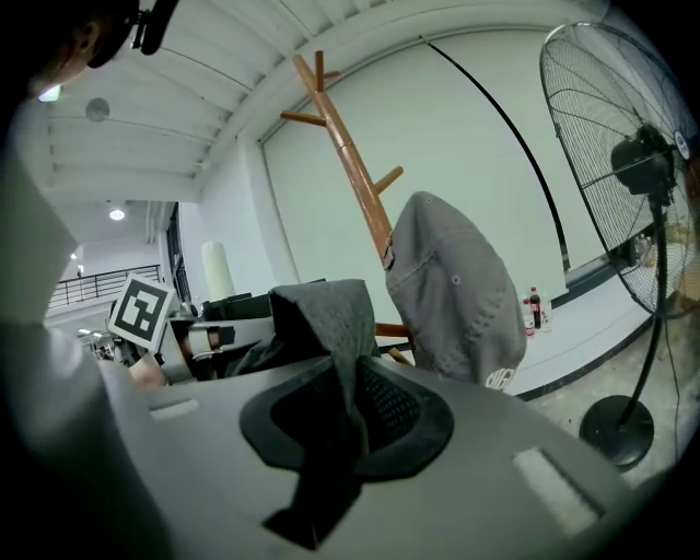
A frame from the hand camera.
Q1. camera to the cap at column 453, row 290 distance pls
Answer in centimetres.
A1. 11.4 centimetres

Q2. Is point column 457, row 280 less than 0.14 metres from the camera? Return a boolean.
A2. True

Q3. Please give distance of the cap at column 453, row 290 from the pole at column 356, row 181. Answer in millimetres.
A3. 209 millimetres

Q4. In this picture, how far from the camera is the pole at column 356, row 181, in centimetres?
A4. 23.3 centimetres

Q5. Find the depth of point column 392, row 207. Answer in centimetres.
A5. 90.7 centimetres

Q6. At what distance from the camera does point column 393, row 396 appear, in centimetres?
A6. 7.0 centimetres

